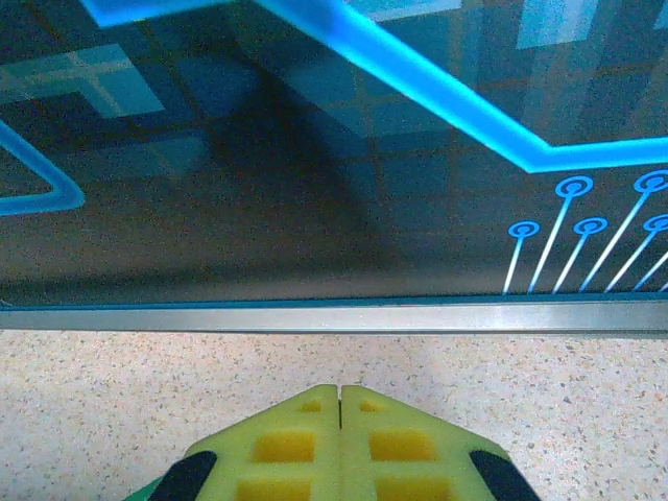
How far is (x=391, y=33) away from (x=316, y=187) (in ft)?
0.316

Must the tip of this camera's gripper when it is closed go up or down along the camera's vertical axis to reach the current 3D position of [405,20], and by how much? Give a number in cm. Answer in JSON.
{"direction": "up", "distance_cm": 11.6}

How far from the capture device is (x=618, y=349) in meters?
0.281

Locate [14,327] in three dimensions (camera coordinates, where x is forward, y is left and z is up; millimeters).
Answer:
(415, 330, -74)

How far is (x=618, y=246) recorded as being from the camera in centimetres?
25.5

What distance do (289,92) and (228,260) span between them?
0.172 metres

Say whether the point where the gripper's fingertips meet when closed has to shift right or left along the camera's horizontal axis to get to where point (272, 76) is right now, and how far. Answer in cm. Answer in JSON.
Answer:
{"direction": "left", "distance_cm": 2.7}

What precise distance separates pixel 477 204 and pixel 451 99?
0.253 feet

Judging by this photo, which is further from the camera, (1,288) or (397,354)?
(1,288)

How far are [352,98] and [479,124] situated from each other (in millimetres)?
57

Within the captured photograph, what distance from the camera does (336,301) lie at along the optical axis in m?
0.350

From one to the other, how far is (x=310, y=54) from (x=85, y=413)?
35.4 cm

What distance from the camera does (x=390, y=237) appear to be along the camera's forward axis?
26.6cm

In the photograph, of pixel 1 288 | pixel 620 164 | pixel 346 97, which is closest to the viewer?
pixel 346 97

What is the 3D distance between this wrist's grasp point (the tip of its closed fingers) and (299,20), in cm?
12.8

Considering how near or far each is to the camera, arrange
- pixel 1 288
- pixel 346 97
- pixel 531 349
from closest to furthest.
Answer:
1. pixel 346 97
2. pixel 531 349
3. pixel 1 288

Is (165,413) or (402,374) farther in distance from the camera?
(165,413)

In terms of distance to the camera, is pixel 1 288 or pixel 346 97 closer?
pixel 346 97

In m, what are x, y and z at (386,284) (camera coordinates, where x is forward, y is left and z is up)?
(0.328, -0.041, -0.024)

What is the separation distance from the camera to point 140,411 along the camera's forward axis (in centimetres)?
33.7

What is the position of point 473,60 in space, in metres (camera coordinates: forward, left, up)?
(0.151, -0.051, 0.073)

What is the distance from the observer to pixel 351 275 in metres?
0.319

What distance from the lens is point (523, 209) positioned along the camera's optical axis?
0.753 feet

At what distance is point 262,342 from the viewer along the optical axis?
0.342 m

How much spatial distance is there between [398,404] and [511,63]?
0.443 feet

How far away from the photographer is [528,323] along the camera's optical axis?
307 millimetres

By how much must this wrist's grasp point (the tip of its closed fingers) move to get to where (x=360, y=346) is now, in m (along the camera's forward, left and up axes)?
(0.229, -0.018, -0.037)
